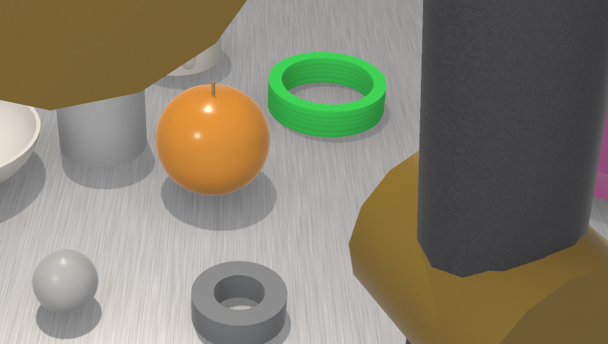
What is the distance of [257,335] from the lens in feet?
2.036

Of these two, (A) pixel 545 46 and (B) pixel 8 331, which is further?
(B) pixel 8 331

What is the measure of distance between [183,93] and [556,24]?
0.415 m

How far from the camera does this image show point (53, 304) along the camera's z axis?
61.9 centimetres

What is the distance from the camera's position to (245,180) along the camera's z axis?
2.377ft

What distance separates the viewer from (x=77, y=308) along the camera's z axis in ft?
2.054

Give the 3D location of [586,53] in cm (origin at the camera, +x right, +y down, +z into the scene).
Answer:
(10.0, -4.2, 36.2)

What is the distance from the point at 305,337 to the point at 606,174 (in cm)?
29.6

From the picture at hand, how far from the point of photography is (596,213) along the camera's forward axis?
2.476 ft

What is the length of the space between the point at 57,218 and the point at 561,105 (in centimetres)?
43.9

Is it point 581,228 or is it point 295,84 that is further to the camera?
point 295,84

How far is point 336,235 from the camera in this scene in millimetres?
718

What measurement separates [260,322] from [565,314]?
239 millimetres

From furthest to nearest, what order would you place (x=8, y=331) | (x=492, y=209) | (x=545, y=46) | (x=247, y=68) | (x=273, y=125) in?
(x=247, y=68)
(x=273, y=125)
(x=8, y=331)
(x=492, y=209)
(x=545, y=46)

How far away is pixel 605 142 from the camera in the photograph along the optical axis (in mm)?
827

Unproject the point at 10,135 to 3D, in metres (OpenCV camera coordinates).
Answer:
(-0.222, -0.028, 0.777)

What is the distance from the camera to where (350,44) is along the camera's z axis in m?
0.950

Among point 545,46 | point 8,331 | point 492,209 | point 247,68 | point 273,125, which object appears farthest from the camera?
point 247,68

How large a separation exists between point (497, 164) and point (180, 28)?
18.4 cm

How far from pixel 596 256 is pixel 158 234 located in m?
0.363

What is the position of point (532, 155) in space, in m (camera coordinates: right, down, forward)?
(0.085, -0.006, 0.384)

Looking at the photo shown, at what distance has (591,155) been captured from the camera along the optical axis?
0.401 metres
